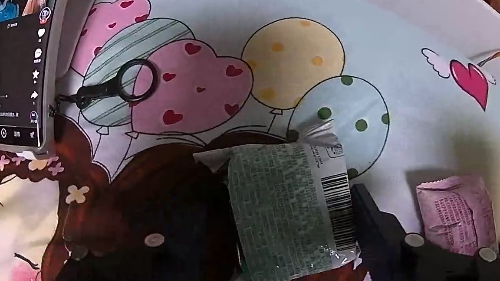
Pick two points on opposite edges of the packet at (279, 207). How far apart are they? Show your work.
True size ≈ 4.8 cm
Endpoints: (234, 222), (349, 186)
Size in pixels = sqrt((349 - 234)^2 + (222 - 186)^2) = 121 px
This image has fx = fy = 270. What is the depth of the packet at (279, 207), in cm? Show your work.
Depth = focal length * true size / size in pixels = 270 * 4.8 / 121 = 10.7 cm
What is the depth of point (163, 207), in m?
0.110
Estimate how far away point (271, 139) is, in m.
0.134
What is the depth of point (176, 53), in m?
0.138
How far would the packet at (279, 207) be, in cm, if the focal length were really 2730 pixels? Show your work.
Depth = focal length * true size / size in pixels = 2730 * 4.8 / 121 = 108.3 cm
